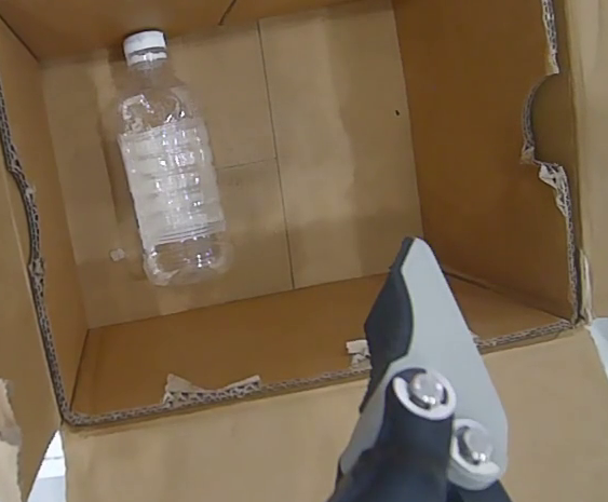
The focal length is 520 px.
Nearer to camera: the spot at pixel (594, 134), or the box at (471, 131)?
The spot at pixel (594, 134) is closer.

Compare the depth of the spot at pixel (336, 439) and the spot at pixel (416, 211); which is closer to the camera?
the spot at pixel (336, 439)

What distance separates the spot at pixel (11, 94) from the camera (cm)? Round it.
Close to 24 cm.

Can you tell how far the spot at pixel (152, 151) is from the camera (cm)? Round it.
35 cm, roughly.

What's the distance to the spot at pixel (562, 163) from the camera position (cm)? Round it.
Estimated at 33 cm.

